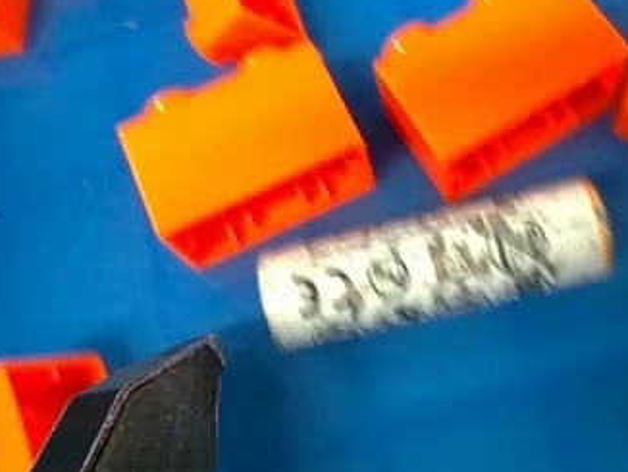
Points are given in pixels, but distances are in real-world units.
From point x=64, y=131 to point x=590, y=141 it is 88 millimetres.
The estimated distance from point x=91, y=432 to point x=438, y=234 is 51 millimetres.
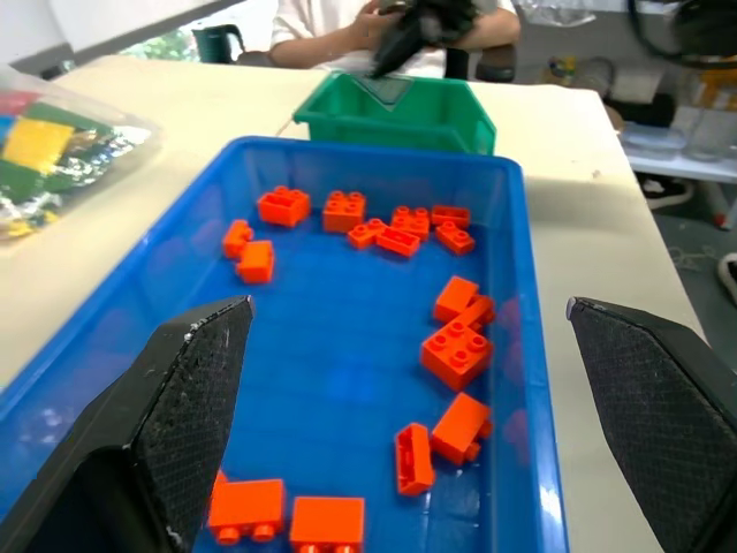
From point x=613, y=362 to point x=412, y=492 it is 154 millimetres.
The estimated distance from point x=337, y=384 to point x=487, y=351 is 87 millimetres.
